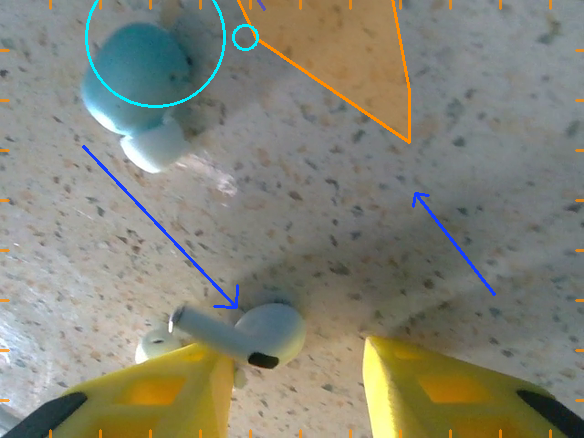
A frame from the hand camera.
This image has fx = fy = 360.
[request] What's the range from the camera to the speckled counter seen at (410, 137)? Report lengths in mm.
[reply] ~70 mm
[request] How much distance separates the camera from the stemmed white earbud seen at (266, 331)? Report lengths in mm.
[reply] ~86 mm
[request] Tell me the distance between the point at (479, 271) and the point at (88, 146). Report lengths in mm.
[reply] ~95 mm
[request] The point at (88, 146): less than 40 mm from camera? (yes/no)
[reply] No
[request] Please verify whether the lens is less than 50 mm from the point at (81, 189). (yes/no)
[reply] No
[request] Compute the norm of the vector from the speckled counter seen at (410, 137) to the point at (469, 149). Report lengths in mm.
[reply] ~11 mm
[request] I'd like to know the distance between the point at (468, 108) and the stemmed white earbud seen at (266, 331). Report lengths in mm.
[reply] ~64 mm
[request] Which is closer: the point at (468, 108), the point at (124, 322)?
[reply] The point at (468, 108)
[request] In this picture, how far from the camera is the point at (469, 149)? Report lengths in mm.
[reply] ~68 mm
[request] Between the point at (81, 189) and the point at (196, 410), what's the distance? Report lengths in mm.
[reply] ~62 mm
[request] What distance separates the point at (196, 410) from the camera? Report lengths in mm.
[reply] ~62 mm
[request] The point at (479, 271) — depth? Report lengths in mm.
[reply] ~78 mm
